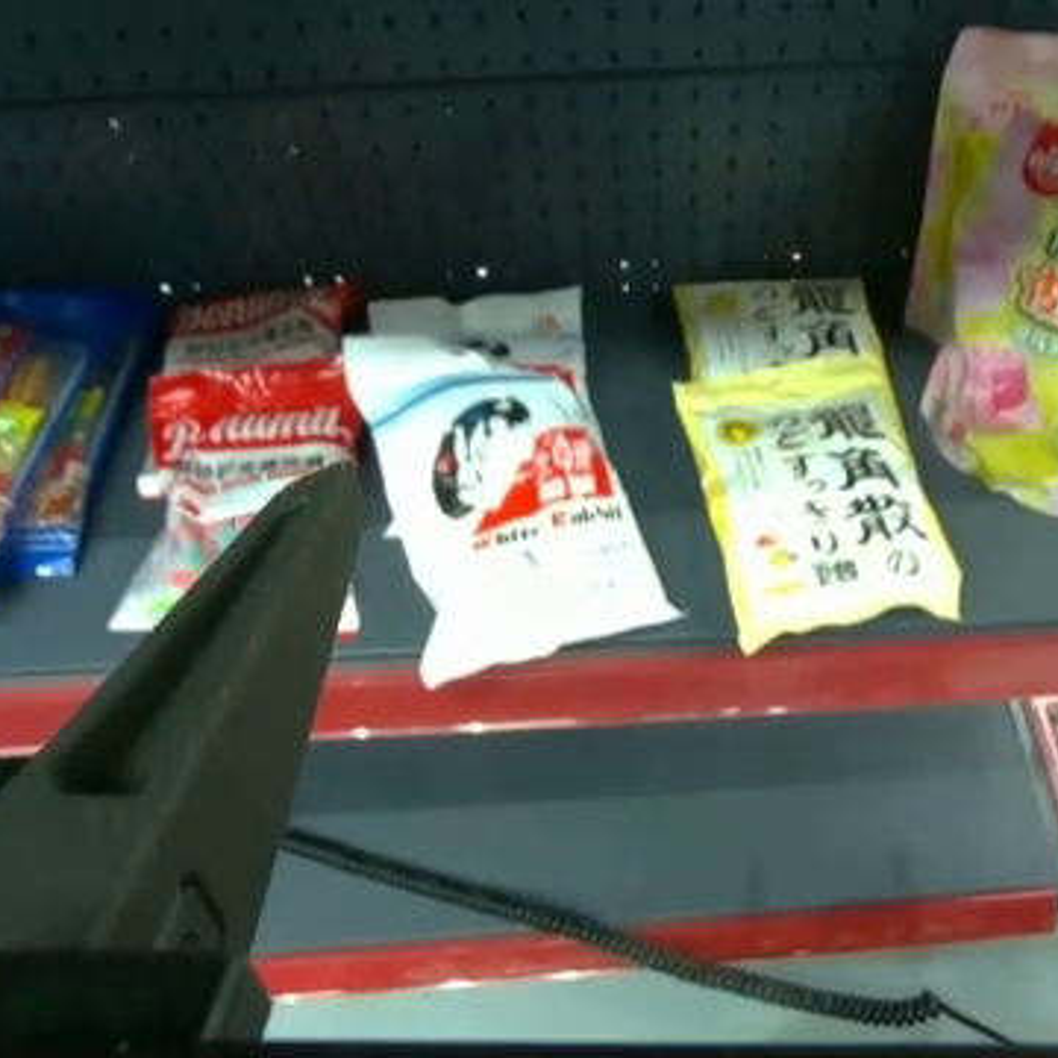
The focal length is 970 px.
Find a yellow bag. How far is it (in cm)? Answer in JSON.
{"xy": [836, 553], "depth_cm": 51.2}
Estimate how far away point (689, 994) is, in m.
0.772
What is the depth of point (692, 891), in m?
0.770
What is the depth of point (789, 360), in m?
0.601
